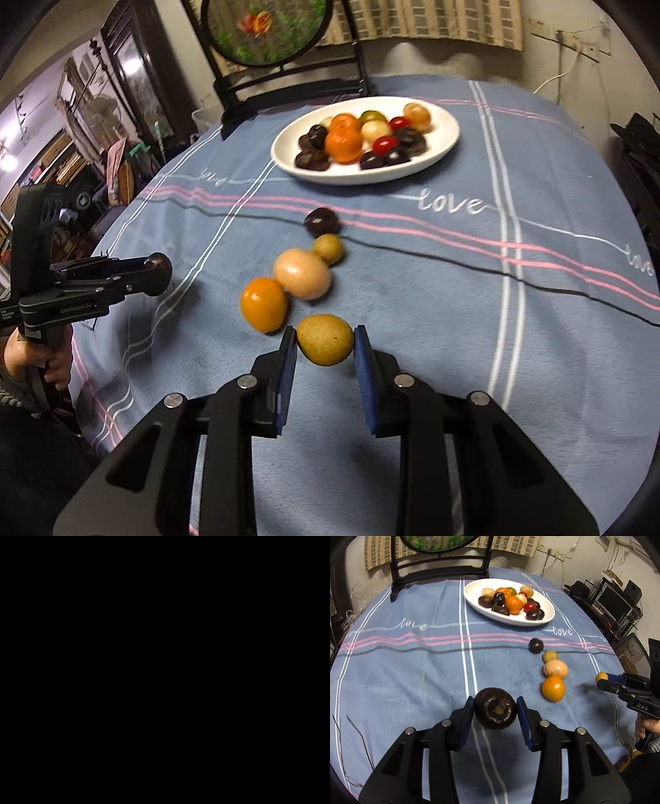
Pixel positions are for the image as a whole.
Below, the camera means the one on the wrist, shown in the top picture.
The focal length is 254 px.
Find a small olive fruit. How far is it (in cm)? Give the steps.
Pixel: (328, 248)
Endpoints: (318, 236), (341, 259)
Apparent size = sqrt((341 - 318)**2 + (259 - 236)**2) = 33 px
Actual size ~ 2.7 cm
Distance from the camera = focal length * actual size / apparent size = 254 * 2.7 / 33 = 20.8 cm
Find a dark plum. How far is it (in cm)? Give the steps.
Pixel: (322, 222)
Endpoints: (304, 225), (338, 218)
Apparent size = sqrt((338 - 304)**2 + (225 - 218)**2) = 35 px
Actual size ~ 3.3 cm
Distance from the camera = focal length * actual size / apparent size = 254 * 3.3 / 35 = 23.9 cm
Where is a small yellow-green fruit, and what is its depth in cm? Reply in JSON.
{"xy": [325, 339], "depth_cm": 10.8}
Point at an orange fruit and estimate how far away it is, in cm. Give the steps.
Pixel: (264, 304)
Endpoints: (247, 322), (283, 288)
Apparent size = sqrt((283 - 247)**2 + (322 - 288)**2) = 50 px
Actual size ~ 3.8 cm
Distance from the camera = focal length * actual size / apparent size = 254 * 3.8 / 50 = 19.3 cm
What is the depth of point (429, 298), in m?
0.176
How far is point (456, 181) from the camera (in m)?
0.233
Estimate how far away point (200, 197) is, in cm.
35.1
